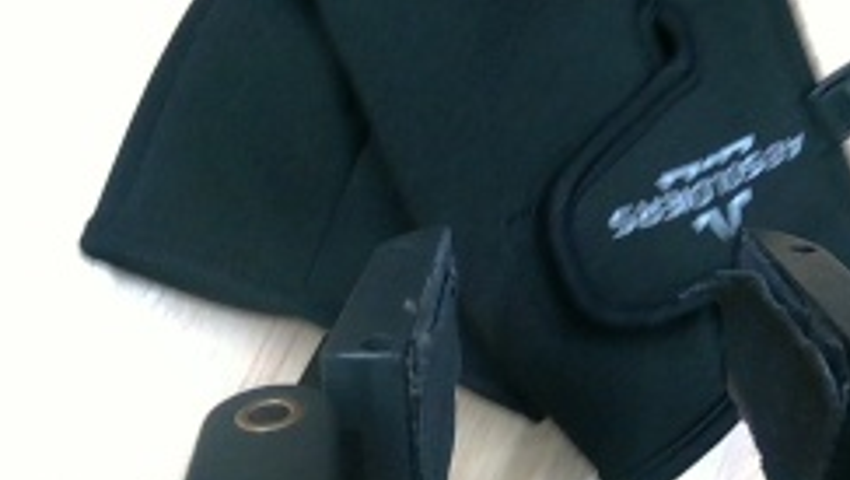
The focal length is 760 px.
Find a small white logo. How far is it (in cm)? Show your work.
Pixel: (704, 190)
Edge pixels: (697, 161), (731, 238)
Span in the image = sqrt((731 - 697)^2 + (238 - 161)^2) = 84 px
Actual span ≈ 1.6 cm
Depth = focal length * actual span / span in the image = 760 * 1.6 / 84 = 14.5 cm
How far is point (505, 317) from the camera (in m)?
0.13
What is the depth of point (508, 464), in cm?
14.6
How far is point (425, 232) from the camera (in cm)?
10.9
